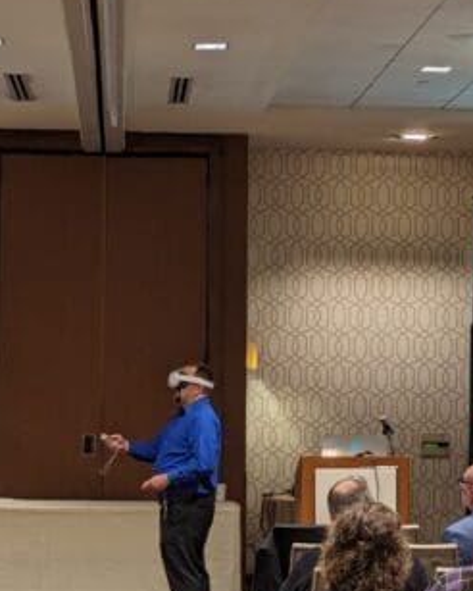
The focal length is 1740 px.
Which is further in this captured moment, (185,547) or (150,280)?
(150,280)

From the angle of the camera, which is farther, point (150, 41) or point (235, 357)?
point (235, 357)

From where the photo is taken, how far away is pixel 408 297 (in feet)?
46.1

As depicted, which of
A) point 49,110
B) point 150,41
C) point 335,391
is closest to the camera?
point 150,41

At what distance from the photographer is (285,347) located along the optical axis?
13.9 m

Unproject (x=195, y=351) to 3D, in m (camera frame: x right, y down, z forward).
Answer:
(-0.30, 0.41, 12.67)

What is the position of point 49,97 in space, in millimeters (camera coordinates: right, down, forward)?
(-1185, -1251, 11096)

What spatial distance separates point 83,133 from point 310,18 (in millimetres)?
3454

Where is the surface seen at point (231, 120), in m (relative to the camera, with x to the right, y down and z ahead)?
(-0.03, -1.22, 12.21)

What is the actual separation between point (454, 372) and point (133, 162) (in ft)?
10.7

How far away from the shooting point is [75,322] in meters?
12.6

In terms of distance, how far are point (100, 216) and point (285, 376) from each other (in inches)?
87.7

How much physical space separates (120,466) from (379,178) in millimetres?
3287

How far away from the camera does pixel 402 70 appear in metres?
10.9

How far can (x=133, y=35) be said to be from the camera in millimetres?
9143

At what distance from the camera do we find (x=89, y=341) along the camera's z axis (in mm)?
12655

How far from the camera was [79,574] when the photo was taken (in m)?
11.5

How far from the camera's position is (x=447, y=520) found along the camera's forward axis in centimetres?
1401

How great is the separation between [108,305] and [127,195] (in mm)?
807

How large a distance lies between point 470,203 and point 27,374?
3.94 m

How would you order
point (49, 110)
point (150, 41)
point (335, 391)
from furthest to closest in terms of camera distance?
point (335, 391), point (49, 110), point (150, 41)

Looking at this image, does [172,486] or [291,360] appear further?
[291,360]

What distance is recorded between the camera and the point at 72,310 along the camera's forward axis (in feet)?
41.4
